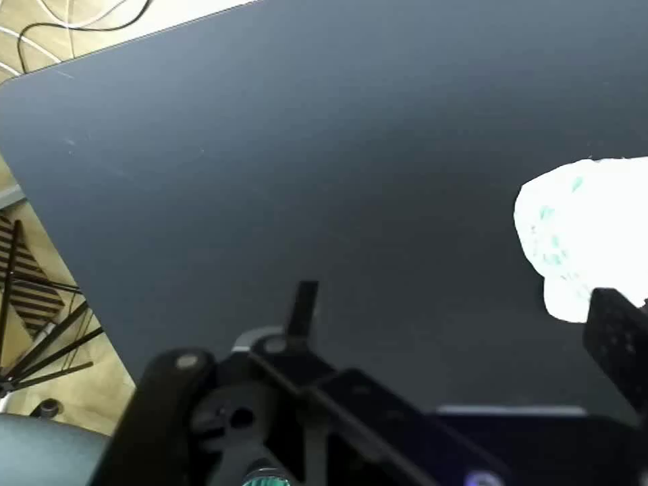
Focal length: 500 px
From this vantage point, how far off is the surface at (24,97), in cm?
50.8 centimetres
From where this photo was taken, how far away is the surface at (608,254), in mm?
496 millimetres
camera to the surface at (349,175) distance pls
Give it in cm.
50.0 centimetres
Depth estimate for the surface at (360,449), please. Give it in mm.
84 millimetres
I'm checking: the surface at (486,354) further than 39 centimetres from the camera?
yes
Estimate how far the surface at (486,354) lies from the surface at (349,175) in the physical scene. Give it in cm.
26.9 centimetres
